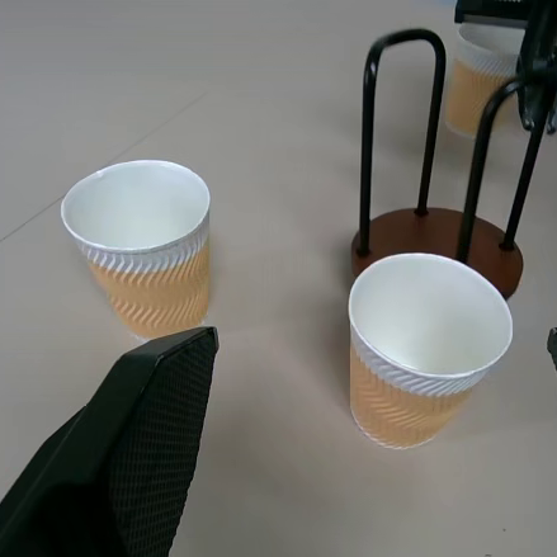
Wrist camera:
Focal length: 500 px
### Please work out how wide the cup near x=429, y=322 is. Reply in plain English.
From the image, the width of the cup near x=429, y=322 is estimated at 6.6 centimetres.

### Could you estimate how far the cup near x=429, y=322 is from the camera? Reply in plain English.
Along the camera's viewing axis, the cup near x=429, y=322 is 25.5 centimetres out.

